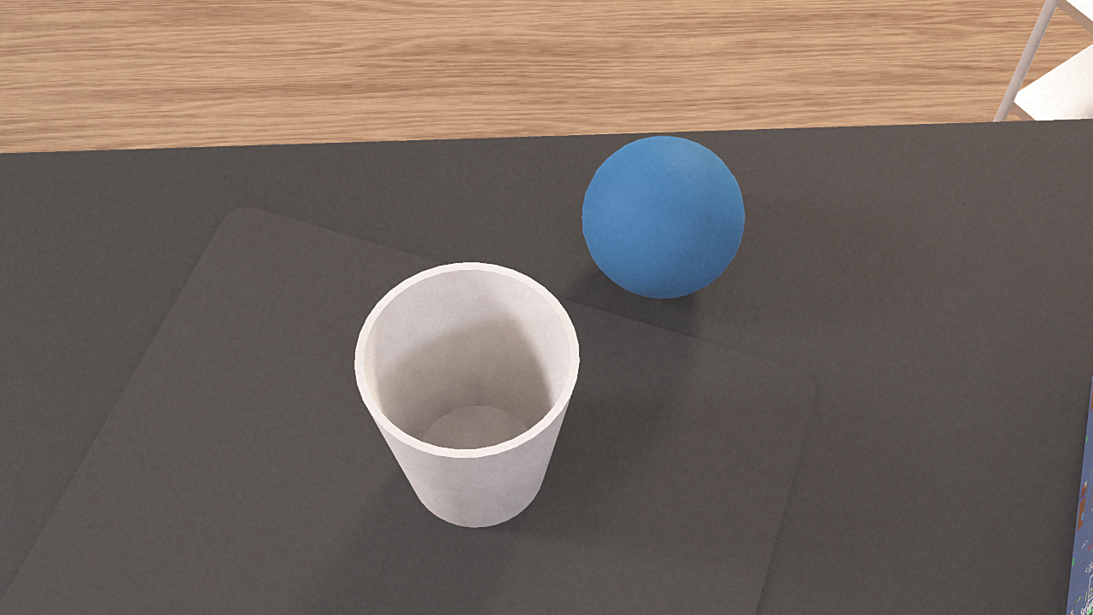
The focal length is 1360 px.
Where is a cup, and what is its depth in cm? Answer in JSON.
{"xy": [469, 386], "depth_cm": 53.5}
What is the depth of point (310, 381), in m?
0.556
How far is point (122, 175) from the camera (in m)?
0.613
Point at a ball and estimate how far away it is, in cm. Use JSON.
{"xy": [663, 217], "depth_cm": 52.7}
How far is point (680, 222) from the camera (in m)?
0.528
